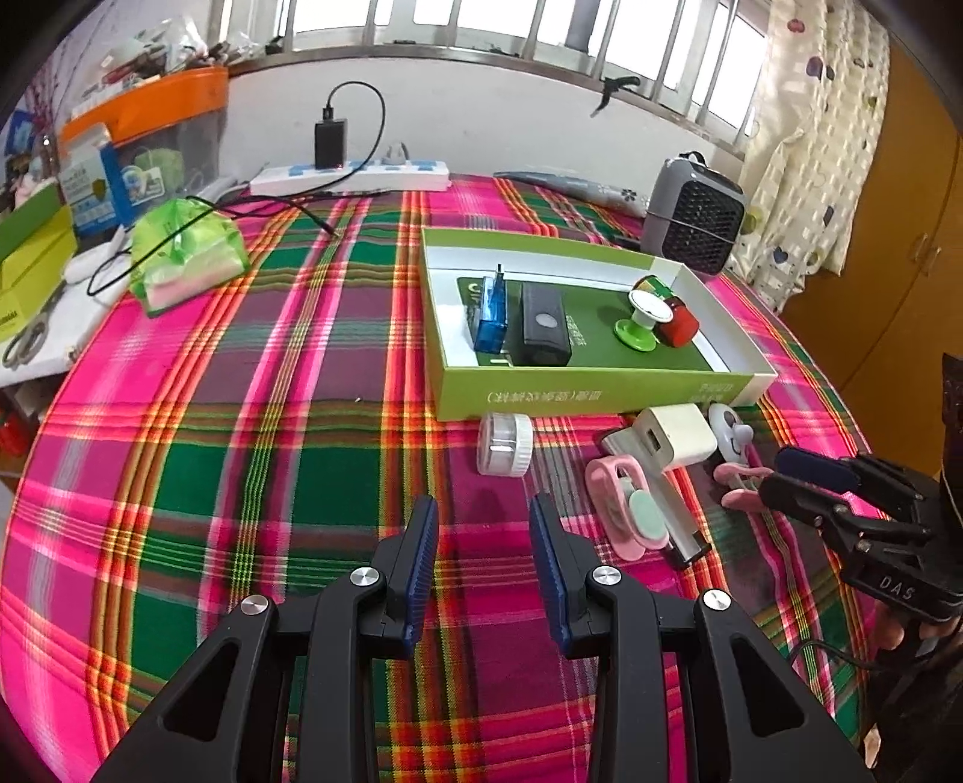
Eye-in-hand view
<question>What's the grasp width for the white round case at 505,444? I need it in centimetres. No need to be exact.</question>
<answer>It's about 2 centimetres across.</answer>
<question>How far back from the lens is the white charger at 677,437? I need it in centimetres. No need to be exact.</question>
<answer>It's roughly 17 centimetres from the lens.</answer>
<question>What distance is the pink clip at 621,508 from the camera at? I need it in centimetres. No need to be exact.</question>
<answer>Maybe 14 centimetres.</answer>
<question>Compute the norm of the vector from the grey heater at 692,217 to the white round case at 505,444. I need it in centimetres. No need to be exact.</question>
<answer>It comes to 33 centimetres.</answer>
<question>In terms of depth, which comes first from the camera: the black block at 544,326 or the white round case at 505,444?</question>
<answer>I'd say the white round case.</answer>
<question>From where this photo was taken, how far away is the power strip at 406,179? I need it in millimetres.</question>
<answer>About 377 millimetres.</answer>
